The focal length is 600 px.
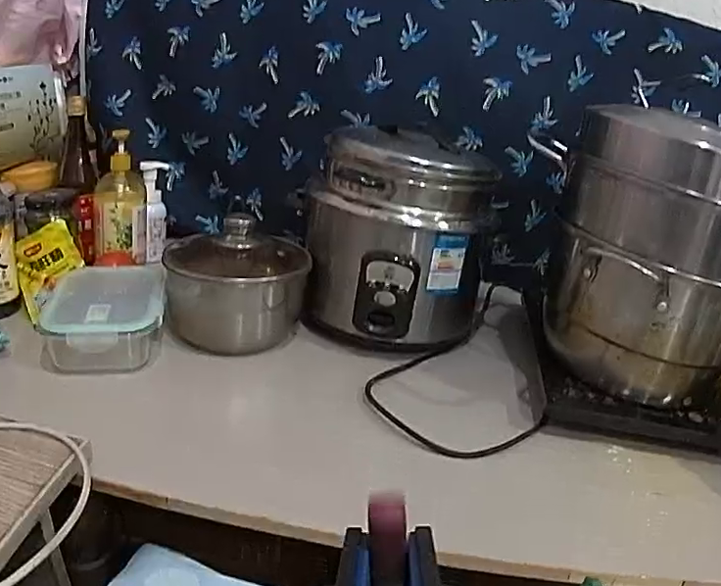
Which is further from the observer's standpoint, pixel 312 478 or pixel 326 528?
pixel 312 478

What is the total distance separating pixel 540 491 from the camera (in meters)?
0.55

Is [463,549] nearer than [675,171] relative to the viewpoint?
Yes

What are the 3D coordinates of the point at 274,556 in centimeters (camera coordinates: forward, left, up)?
(50.5, 8.0, -23.5)

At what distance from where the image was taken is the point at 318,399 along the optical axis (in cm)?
66.1

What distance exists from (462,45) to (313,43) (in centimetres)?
23.3

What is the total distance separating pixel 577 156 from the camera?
651mm

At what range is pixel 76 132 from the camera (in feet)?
2.79

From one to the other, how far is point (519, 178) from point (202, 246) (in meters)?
0.51

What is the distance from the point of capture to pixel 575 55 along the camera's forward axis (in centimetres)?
84.5

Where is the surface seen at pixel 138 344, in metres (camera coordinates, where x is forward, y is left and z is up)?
(0.660, 0.256, -0.053)

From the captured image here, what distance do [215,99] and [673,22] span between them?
76.4 cm

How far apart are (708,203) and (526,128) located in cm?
41.1

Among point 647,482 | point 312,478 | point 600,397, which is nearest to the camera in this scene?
point 312,478

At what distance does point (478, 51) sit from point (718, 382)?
1.940ft

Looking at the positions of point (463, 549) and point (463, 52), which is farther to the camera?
point (463, 52)

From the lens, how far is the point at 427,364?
769mm

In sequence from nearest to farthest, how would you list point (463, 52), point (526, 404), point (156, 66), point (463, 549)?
point (463, 549), point (526, 404), point (463, 52), point (156, 66)

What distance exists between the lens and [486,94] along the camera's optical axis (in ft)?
2.93

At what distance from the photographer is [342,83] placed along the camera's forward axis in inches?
36.67

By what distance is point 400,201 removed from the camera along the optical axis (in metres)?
0.70

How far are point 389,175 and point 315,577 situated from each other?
44.6 cm

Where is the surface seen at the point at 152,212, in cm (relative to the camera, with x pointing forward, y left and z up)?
(91.8, 33.0, 13.6)
